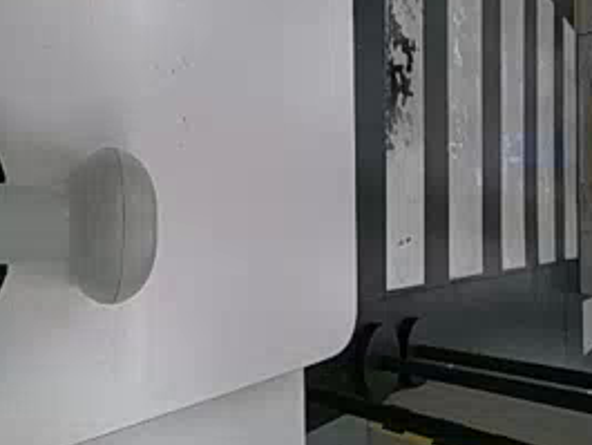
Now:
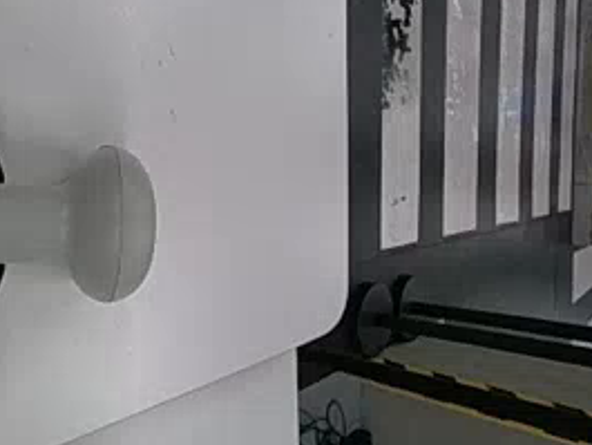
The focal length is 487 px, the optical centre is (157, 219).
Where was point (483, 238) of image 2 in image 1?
[490, 283]
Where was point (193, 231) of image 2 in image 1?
[201, 239]
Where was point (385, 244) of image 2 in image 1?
[391, 285]
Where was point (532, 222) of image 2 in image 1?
[539, 269]
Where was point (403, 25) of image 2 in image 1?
[405, 70]
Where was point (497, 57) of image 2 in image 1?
[498, 104]
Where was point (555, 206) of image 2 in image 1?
[561, 254]
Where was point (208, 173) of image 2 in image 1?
[218, 182]
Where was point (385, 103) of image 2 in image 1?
[389, 145]
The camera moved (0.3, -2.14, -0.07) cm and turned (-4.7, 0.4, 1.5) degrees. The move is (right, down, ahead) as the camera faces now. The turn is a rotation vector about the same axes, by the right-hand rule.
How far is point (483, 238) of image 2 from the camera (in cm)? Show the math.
In image 1: (490, 283)
Lens distortion: small
Without the rotation = (490, 283) rotated by (4.7, -0.4, -1.5) degrees = (484, 234)
Parallax in y = 234 − 238 = -4 px, too small to triangulate
Depth by eye ≈ 304.0 cm
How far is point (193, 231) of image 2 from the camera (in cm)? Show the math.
In image 1: (201, 239)
Lens distortion: small
Without the rotation = (201, 239) rotated by (4.7, -0.4, -1.5) degrees = (198, 198)
Parallax in y = 198 − 231 = -33 px
Pixels from centre = 198 − 219 = -21 px
Depth = (focal length × move down − pixels from centre × move ahead) / parallax = (487 × (-2.14) − (-21) × (-0.07)) / (-33) = (-1042.18 − 1.47) / (-33) = -1043.65 / (-33) = 31.6 cm
